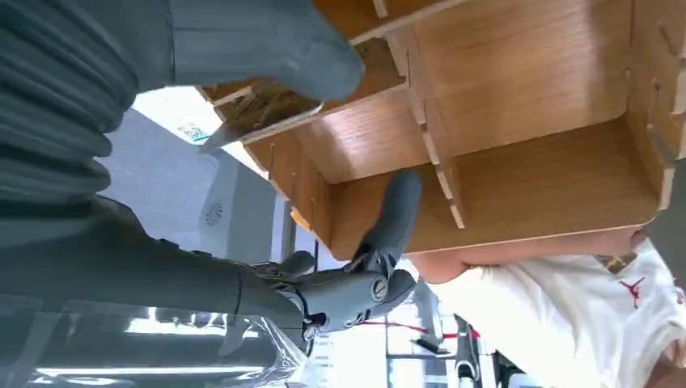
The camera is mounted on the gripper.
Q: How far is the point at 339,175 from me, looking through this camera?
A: 27.0 cm
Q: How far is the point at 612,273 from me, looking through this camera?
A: 58.9 cm
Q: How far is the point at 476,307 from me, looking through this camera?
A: 54.6 cm
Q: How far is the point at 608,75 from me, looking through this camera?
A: 18.7 cm
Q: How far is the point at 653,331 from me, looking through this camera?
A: 58.4 cm
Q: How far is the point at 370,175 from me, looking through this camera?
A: 26.6 cm
